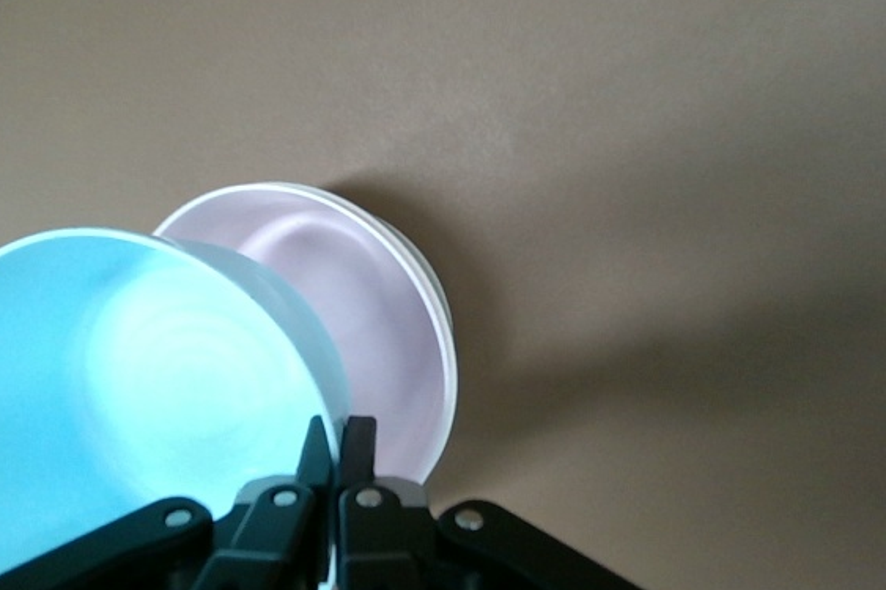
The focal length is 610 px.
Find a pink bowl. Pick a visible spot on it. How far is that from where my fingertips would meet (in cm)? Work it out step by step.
Where the fingertips would meet: at (346, 453), depth ≈ 16.4 cm
Pink bowl: at (367, 324), depth ≈ 23.8 cm
Ahead = object depth - fingertip depth = 23.8 - 16.4 = 7.4 cm
Right of the fingertips ≈ 0.3 cm
Down from the fingertips ≈ -2.4 cm
Distance = √(ahead² + right² + down²) = √(7.4² + 0.3² + (-2.4)²) = 7.8 cm
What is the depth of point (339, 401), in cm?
15.1
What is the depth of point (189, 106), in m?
0.261
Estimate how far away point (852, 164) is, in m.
0.185
